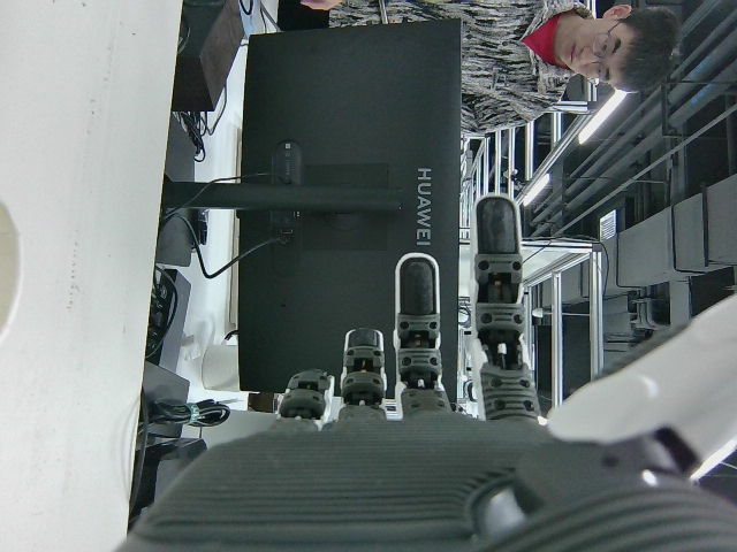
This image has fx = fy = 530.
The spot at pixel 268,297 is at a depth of 30.3 inches.
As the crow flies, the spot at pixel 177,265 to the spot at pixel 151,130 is 11.0 inches.
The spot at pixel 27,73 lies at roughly 14.4 inches from the camera.
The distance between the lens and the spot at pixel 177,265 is 30.9 inches.
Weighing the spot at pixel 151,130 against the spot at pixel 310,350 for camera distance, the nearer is the spot at pixel 151,130.
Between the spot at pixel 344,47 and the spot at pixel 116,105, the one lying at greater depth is the spot at pixel 344,47.
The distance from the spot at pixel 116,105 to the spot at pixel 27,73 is 4.6 inches.
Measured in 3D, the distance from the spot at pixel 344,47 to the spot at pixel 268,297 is 14.7 inches.
